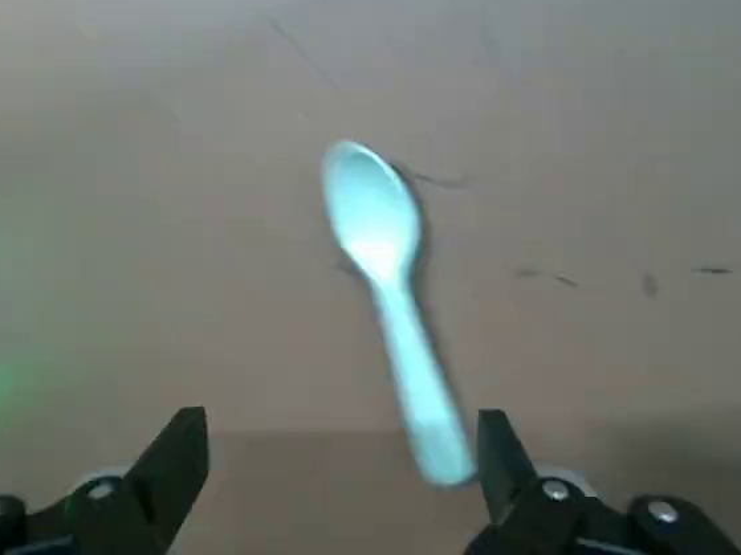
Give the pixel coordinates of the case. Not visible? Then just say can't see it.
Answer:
can't see it
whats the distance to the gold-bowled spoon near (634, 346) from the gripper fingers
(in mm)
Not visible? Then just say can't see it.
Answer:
can't see it
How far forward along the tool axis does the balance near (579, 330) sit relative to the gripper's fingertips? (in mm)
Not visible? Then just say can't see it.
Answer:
can't see it
